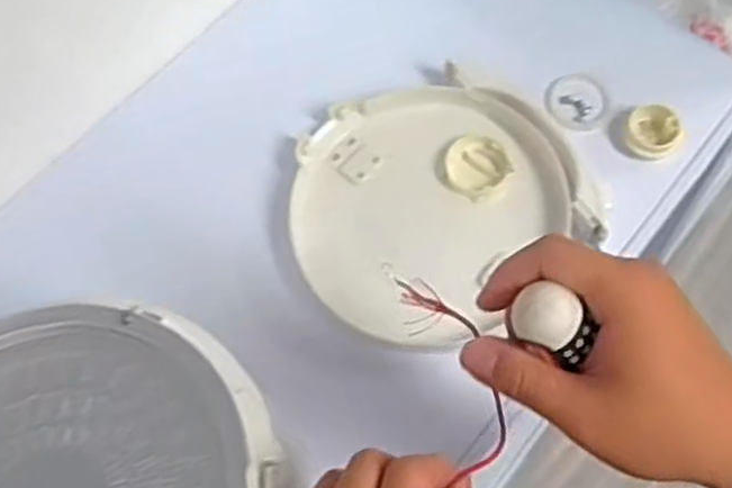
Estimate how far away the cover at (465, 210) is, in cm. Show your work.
Edges: (307, 289), (549, 118)
Actual size ≈ 22.2 cm
Size in pixels = √((549 - 307)² + (289 - 118)²) = 296 px
Focal length ≈ 860 px
Depth = focal length × actual size / size in pixels = 860 × 22.2 / 296 = 64.5 cm
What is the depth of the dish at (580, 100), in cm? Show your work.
Edges: (543, 103), (608, 103)
Actual size ≈ 5.4 cm
Size in pixels = 608 - 543 = 65 px
Depth = focal length × actual size / size in pixels = 860 × 5.4 / 65 = 71.4 cm
